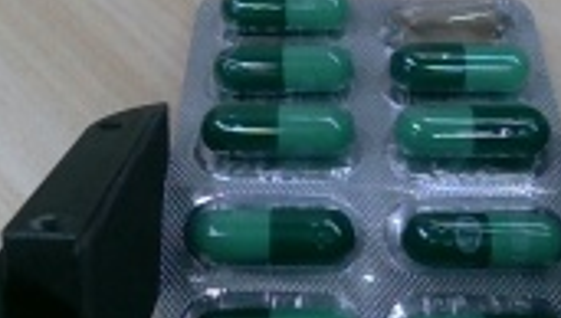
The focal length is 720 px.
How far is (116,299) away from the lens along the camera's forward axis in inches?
2.85

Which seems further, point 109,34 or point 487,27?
point 109,34

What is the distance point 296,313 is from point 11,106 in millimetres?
68

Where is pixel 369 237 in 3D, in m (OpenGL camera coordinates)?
(0.010, -0.009, -0.084)

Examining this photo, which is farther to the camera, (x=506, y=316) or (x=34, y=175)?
(x=34, y=175)

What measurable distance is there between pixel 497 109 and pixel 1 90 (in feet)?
0.273

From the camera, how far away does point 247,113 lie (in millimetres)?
88

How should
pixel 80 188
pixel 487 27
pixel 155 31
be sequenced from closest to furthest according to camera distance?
pixel 80 188 < pixel 487 27 < pixel 155 31

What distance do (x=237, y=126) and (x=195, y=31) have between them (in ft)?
0.106

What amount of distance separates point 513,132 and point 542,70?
1.5cm

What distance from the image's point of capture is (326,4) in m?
0.098

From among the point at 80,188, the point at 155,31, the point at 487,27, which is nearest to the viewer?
the point at 80,188

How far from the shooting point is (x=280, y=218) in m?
0.082

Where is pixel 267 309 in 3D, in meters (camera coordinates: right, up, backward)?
(-0.001, -0.017, -0.081)

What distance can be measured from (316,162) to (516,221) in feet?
0.080

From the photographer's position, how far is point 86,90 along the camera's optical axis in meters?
0.123

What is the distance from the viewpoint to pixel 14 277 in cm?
6.5

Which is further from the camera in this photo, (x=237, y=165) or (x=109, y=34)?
(x=109, y=34)

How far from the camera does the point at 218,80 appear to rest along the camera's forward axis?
0.094 m

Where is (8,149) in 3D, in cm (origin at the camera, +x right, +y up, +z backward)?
(-4.5, 0.2, -12.0)

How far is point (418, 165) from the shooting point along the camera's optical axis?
87mm

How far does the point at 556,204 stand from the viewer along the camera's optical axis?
0.085m
